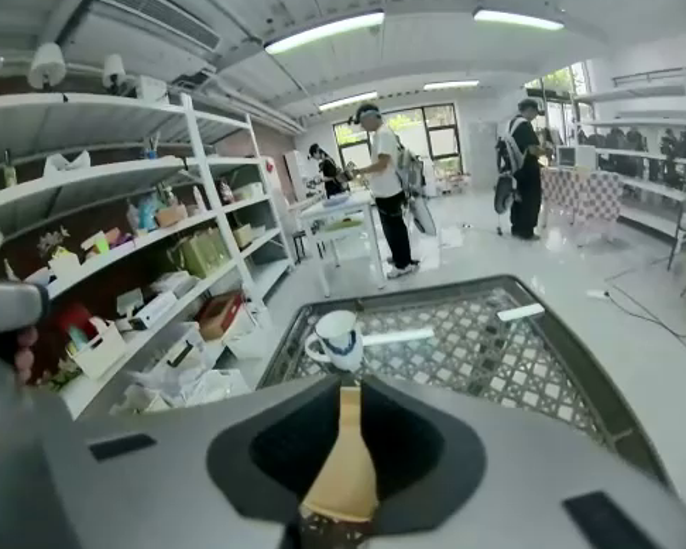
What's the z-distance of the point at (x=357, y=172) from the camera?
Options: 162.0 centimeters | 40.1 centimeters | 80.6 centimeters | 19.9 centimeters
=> 162.0 centimeters
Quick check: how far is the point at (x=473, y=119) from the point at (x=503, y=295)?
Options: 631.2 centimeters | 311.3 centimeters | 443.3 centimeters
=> 631.2 centimeters
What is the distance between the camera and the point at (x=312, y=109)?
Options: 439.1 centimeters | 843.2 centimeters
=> 439.1 centimeters
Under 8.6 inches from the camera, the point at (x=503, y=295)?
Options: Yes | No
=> No
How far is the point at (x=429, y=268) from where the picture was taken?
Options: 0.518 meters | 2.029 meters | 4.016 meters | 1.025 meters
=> 2.029 meters
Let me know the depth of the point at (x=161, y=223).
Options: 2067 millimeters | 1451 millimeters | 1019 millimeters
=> 1019 millimeters
